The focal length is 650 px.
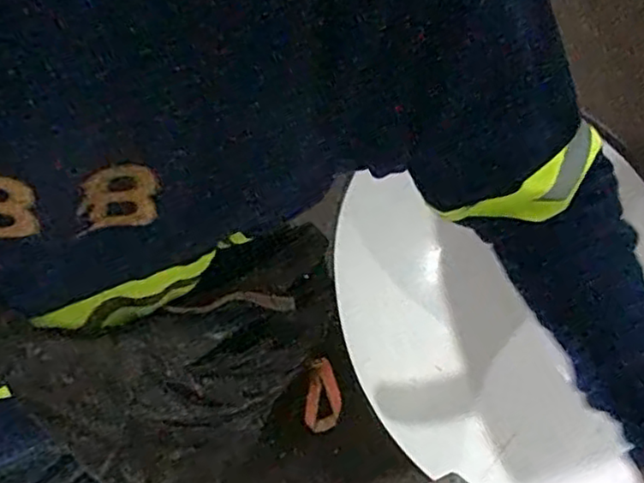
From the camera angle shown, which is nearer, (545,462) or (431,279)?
(545,462)

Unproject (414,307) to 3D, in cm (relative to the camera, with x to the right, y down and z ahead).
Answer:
(11.0, 7.7, 74.4)

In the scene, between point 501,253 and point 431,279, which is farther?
point 431,279

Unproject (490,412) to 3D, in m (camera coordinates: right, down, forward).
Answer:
(0.187, 0.190, 0.691)

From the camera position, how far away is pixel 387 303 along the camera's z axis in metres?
0.743

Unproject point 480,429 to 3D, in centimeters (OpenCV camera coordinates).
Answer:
(17.4, 20.5, 68.1)

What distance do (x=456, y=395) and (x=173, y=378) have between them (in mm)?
414

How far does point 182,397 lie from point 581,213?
0.869 ft

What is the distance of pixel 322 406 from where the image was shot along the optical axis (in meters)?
0.550

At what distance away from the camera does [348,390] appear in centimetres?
56.3

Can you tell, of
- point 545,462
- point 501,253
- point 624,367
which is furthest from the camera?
point 545,462

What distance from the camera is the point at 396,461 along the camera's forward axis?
527mm

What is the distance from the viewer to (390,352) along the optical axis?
72.2 centimetres

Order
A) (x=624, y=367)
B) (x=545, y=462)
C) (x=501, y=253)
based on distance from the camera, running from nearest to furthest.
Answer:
(x=624, y=367) < (x=501, y=253) < (x=545, y=462)

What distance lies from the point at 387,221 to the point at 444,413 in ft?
0.759

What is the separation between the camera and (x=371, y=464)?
20.88 inches

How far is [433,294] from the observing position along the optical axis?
0.752m

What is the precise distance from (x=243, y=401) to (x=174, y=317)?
7.3cm

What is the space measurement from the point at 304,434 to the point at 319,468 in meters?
0.031

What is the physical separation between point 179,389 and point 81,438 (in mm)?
51

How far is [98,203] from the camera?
0.261 metres

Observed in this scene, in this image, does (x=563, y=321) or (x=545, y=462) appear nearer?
(x=563, y=321)

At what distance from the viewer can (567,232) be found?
408mm
